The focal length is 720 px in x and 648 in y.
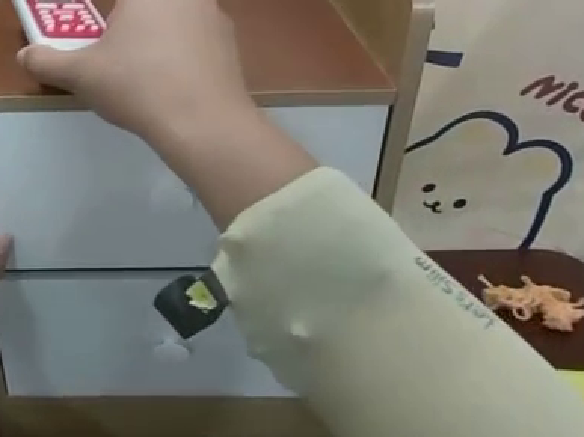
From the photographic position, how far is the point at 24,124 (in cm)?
42.5

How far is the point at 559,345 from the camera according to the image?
2.803 feet

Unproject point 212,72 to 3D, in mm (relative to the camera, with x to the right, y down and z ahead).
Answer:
(-38, -80, 352)

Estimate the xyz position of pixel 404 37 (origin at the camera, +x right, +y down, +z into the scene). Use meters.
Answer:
(0.066, -0.120, 0.443)

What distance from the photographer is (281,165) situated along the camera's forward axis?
0.344 meters

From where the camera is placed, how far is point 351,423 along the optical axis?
1.097 feet

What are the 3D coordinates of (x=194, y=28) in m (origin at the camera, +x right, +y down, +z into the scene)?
(-0.047, -0.107, 0.359)

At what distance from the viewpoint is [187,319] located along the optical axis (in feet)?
1.197

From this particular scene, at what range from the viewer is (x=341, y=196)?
337 mm

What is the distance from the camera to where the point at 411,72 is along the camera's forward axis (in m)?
0.450

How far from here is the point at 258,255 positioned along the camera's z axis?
320 millimetres

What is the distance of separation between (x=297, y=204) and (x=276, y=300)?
0.153 ft

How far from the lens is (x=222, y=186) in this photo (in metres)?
0.337
